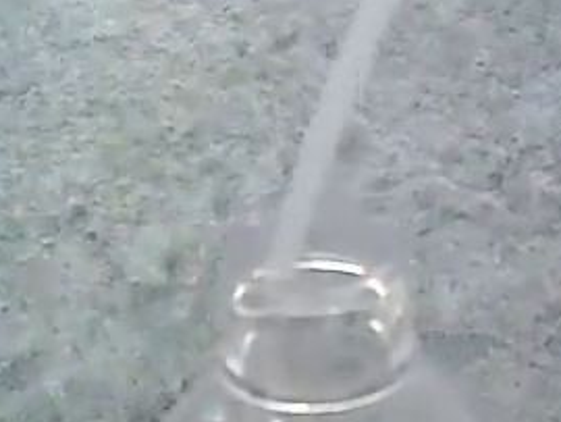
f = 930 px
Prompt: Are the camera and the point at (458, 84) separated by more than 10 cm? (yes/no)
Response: Yes.

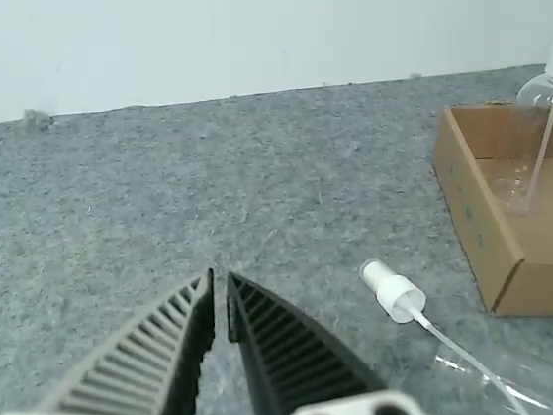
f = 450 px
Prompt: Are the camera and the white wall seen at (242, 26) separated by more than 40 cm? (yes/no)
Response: Yes.

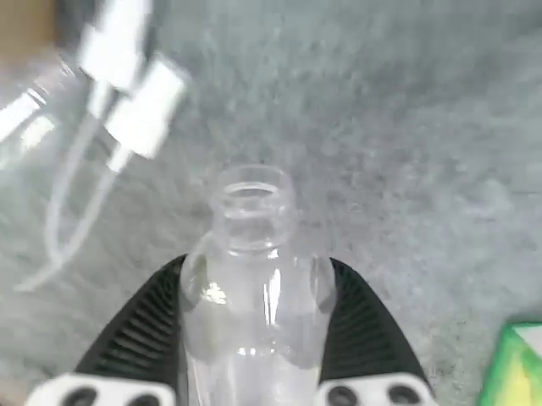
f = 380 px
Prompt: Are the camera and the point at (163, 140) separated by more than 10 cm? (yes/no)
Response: Yes.

